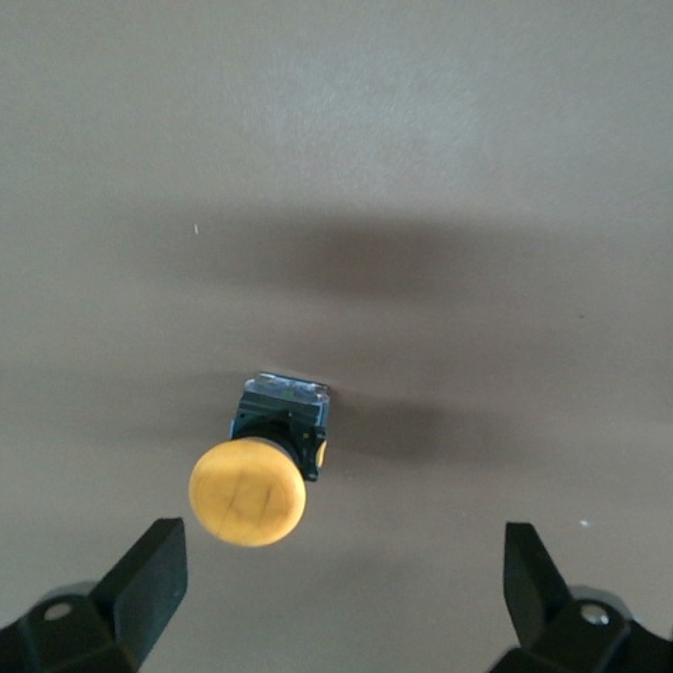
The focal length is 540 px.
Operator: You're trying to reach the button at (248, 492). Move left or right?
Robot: I'd say left.
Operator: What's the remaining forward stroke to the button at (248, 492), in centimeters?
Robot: Around 1.6 cm forward.
